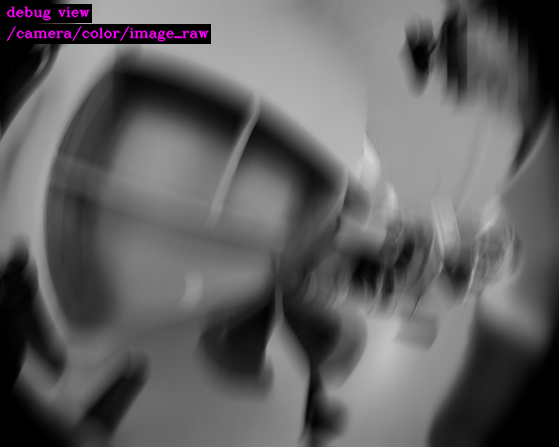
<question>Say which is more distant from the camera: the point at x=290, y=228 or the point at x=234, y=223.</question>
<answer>The point at x=290, y=228.</answer>
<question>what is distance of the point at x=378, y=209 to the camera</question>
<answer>373.5 centimetres.</answer>
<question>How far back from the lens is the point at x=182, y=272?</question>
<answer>27.8 centimetres.</answer>
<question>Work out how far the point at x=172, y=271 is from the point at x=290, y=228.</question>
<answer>36.8 centimetres.</answer>
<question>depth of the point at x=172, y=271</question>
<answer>26.4 centimetres.</answer>
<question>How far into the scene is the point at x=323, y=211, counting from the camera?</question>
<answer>40.3 centimetres.</answer>
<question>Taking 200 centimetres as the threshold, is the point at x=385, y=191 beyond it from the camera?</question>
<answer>Yes.</answer>
